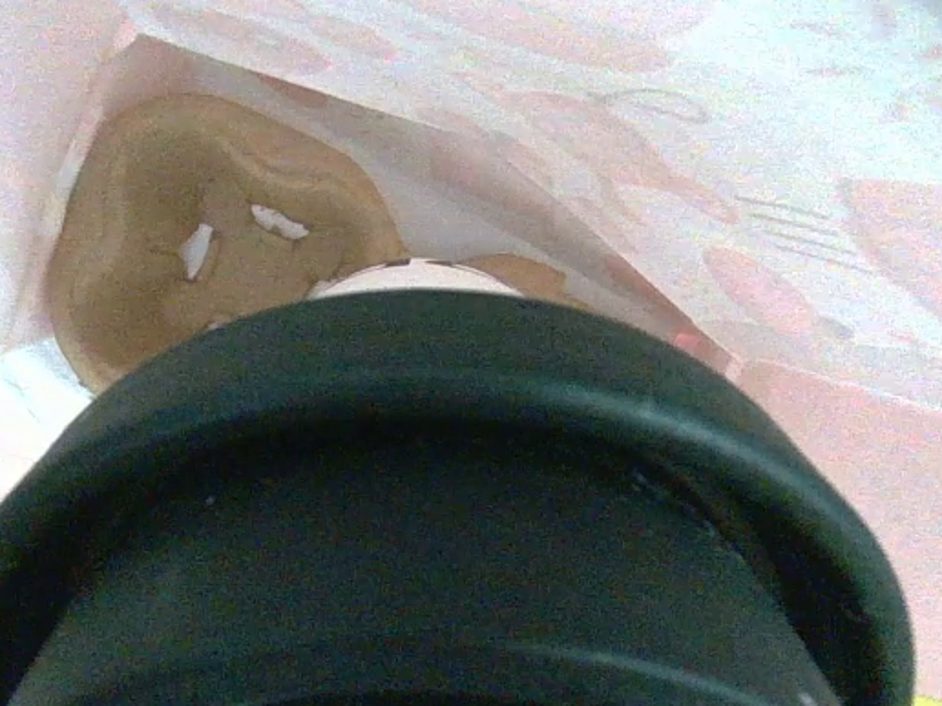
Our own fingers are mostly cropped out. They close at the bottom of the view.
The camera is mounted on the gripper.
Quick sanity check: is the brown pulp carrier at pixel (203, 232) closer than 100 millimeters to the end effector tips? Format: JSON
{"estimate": false}
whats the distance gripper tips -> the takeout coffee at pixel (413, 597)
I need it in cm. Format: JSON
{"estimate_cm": 5.3}
